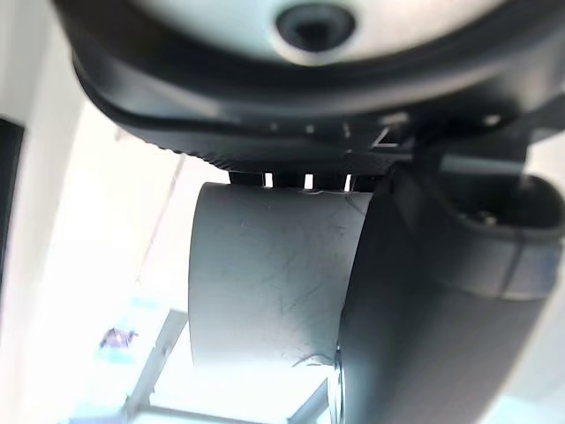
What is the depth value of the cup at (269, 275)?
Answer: around 8.2 cm
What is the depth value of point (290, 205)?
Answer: around 9.1 cm
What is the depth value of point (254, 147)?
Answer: around 6.1 cm
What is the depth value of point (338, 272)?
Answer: around 8.2 cm
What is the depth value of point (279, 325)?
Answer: around 8.1 cm
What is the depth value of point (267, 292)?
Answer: around 8.1 cm
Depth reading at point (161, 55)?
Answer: around 4.2 cm
